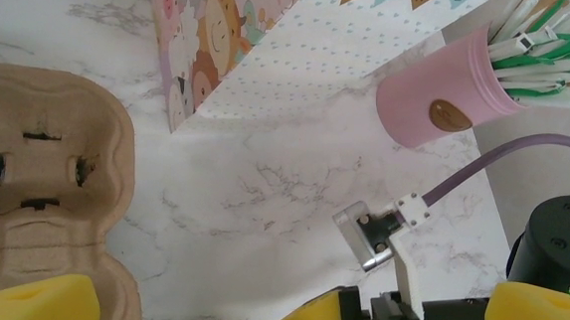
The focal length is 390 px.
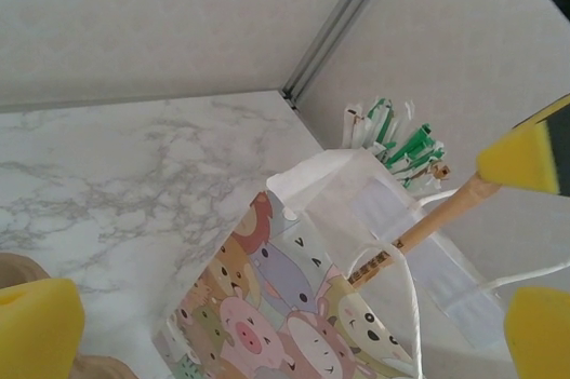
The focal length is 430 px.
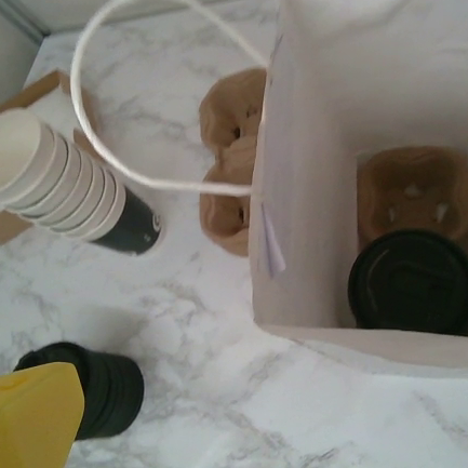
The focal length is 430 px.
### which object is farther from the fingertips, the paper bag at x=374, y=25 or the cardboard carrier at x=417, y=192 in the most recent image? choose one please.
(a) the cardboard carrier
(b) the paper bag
a

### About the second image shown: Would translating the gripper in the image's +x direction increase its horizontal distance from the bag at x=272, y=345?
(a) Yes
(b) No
a

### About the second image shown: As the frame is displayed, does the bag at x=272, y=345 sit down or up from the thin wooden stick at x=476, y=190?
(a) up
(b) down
b

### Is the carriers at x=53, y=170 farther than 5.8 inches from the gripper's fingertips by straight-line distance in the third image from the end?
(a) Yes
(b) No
a

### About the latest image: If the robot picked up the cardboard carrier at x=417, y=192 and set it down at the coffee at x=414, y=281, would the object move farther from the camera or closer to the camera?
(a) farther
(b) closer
b

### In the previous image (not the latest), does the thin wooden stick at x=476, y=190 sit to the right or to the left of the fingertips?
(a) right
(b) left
a

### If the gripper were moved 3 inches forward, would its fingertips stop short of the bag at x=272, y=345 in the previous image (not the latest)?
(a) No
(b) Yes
b

